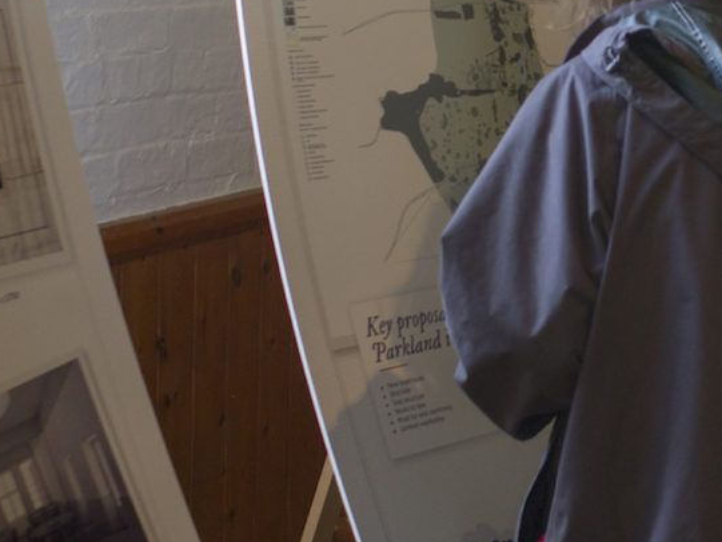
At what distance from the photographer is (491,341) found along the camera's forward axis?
1.33 m

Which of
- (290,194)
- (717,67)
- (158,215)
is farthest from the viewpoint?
(158,215)

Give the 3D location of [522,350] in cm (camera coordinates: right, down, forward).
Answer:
(16, 8, 131)

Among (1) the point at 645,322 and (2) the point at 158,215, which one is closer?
(1) the point at 645,322

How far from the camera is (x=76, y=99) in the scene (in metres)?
2.36

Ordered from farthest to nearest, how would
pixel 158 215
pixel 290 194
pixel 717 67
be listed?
pixel 158 215 → pixel 290 194 → pixel 717 67

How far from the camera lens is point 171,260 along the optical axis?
102 inches

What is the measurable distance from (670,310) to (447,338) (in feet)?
1.74

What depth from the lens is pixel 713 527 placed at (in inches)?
52.2

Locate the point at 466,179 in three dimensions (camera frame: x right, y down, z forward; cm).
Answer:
(14, -12, 181)

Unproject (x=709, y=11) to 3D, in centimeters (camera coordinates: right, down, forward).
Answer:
(35, -26, 135)

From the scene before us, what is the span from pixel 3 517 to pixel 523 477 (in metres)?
0.79

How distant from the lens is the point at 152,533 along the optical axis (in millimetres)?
1417

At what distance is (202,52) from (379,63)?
103cm

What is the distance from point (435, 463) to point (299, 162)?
1.41 ft

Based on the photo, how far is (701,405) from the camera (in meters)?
1.31

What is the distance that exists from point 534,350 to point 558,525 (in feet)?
0.59

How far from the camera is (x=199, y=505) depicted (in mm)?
2725

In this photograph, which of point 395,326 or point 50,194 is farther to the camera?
point 395,326

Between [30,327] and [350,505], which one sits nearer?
[30,327]

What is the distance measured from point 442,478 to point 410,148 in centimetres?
43

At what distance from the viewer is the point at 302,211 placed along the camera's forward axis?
1654 mm

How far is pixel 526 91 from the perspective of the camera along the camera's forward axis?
187 centimetres
